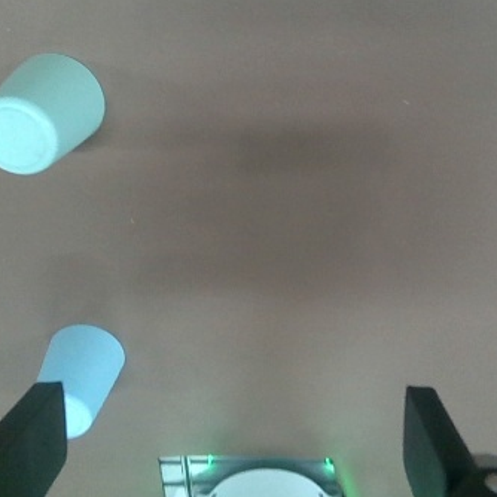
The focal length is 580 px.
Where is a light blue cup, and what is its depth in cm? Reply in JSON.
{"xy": [48, 106], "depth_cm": 39.1}
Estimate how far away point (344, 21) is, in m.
0.43
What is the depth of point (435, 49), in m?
0.44
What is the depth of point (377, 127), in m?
0.47
